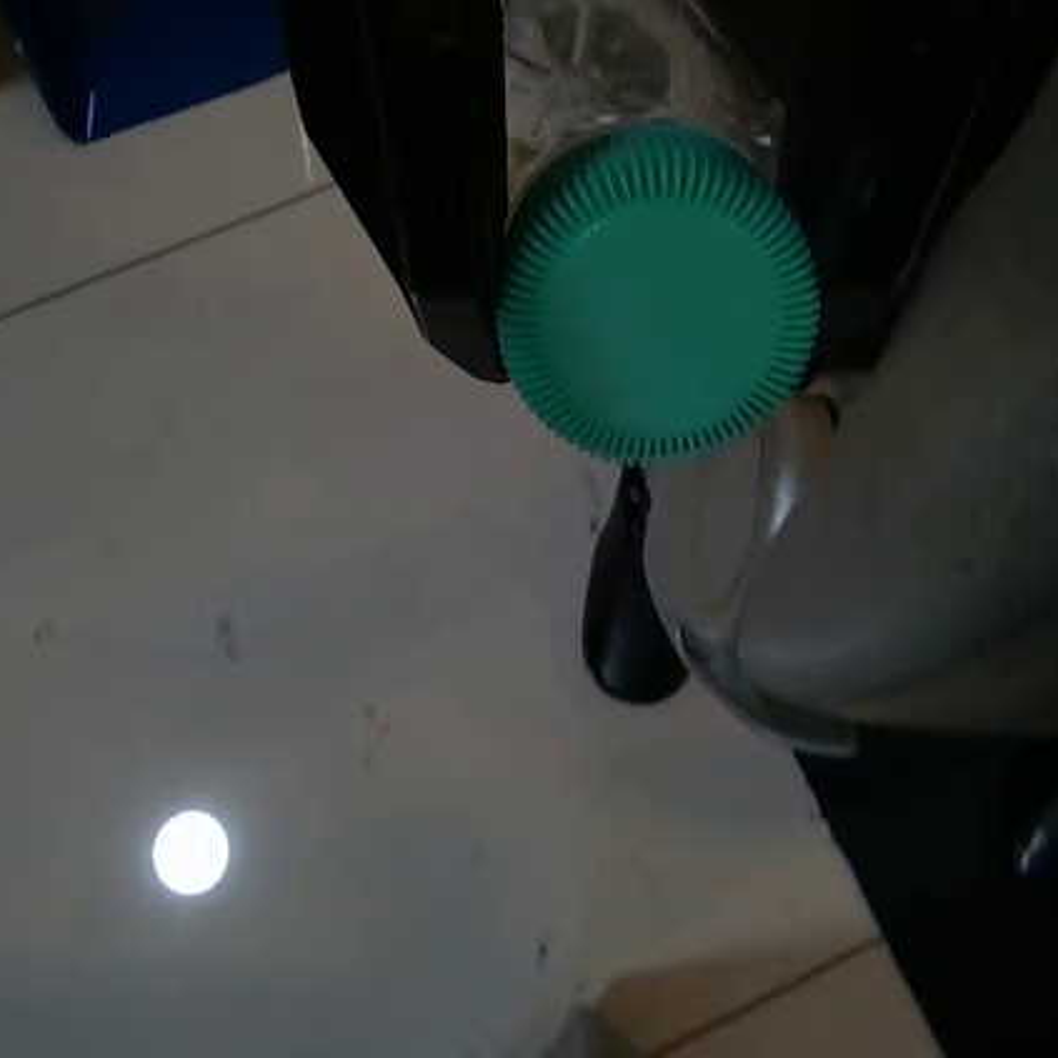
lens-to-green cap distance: 8.9 centimeters
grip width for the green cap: 2.8 centimeters
